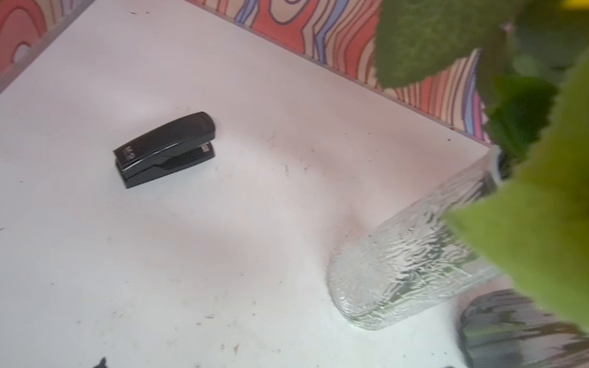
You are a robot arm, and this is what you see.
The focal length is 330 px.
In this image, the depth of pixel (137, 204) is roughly 31.0 centimeters.
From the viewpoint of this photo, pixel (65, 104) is 33.4 centimeters away.
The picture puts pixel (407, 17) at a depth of 9.3 centimeters.
